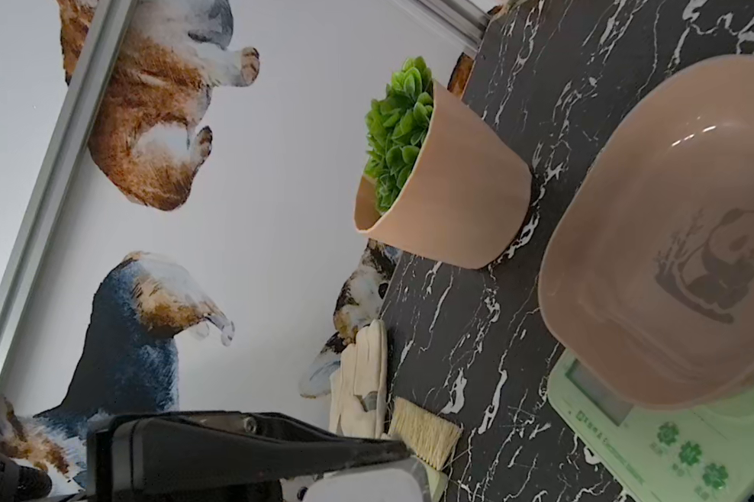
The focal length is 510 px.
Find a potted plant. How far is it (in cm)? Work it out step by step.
Position in the image: (441, 204)
Endpoints: (367, 121), (499, 254)
Size in pixels = √((499 − 367)² + (254 − 121)²) = 187 px
Real size ≈ 15.9 cm
Depth = focal length × real size ÷ size in pixels = 510 × 15.9 ÷ 187 = 43.4 cm
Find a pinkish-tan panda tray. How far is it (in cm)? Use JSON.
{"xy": [742, 191], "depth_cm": 24.5}
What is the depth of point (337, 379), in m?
0.693
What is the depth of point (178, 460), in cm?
14.5
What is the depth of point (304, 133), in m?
0.686
